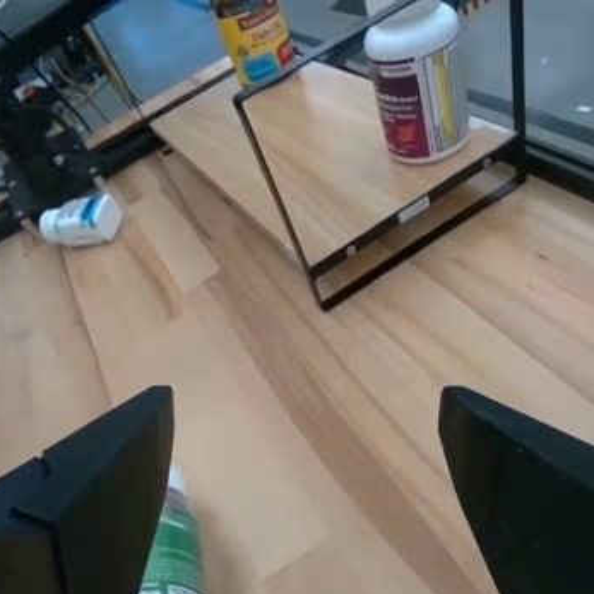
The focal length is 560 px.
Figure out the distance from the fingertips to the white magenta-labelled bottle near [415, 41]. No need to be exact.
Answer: 340 mm
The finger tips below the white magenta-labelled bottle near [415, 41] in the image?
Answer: yes
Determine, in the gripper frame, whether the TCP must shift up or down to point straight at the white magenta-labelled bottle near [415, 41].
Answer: up
